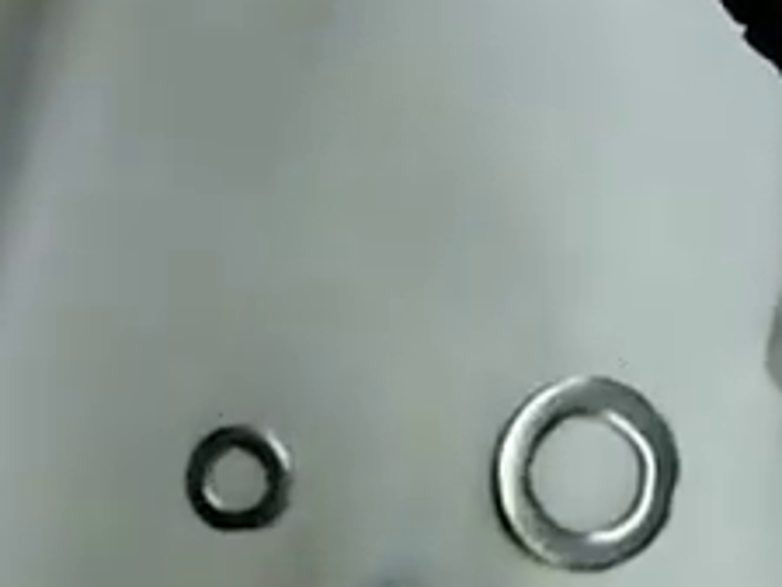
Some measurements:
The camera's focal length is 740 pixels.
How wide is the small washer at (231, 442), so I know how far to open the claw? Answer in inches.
0.7 inches

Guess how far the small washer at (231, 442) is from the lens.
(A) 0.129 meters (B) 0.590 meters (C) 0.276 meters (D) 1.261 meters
(A)

